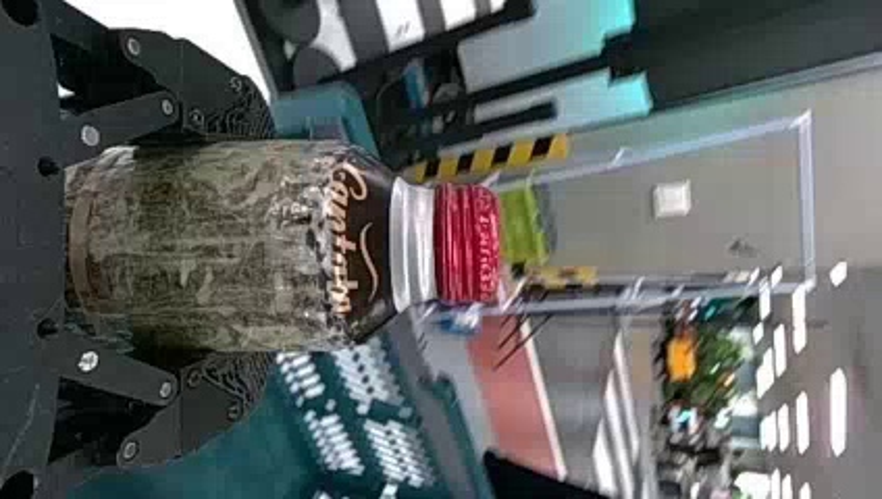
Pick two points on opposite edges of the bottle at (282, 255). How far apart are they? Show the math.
True span: about 6.4 cm
Edge pixels: (282, 142), (282, 350)
Apparent span = 350 - 142 = 208 px
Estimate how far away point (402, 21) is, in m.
2.405
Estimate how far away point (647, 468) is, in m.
3.487
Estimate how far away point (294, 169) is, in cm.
13.0
